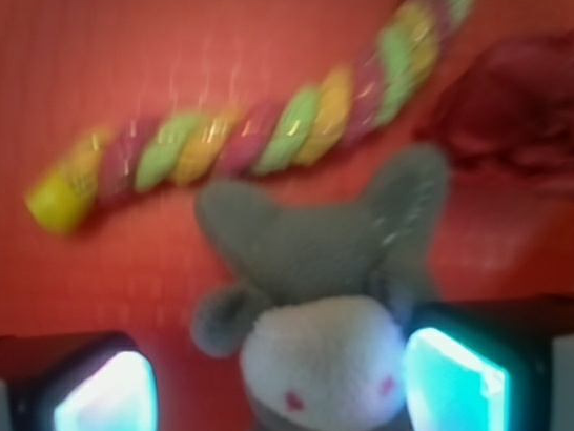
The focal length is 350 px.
1. What distance separates the point at 227,413 from the camera? [centimetres]
9.4 centimeters
2. How far from the camera would you say the point at 370,156 is? [centimetres]
10.0 centimeters
3. Can you tell how far the point at 26,260 is from the camera? [centimetres]
8.8 centimeters
4. From where this photo was taken, how far away is the point at 275,50? [centimetres]
9.6 centimeters
5. What's the depth of the point at 170,91 in this frame? [centimetres]
9.3 centimeters
6. Estimate the distance from the camera to the point at 485,123. [centimetres]
8.1 centimeters
